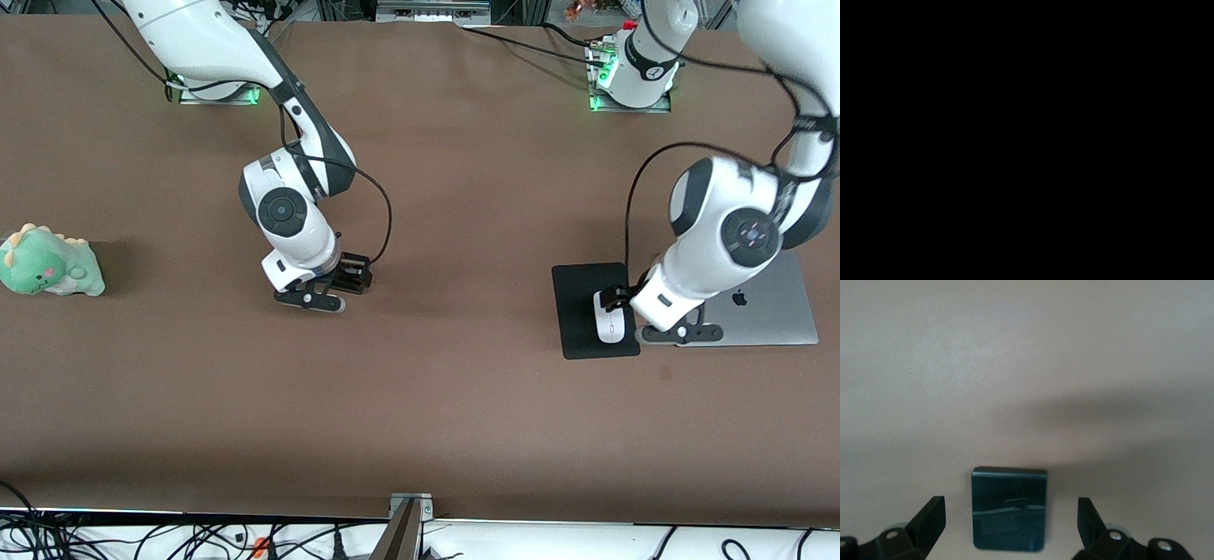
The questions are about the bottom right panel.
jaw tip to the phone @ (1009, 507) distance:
59 mm
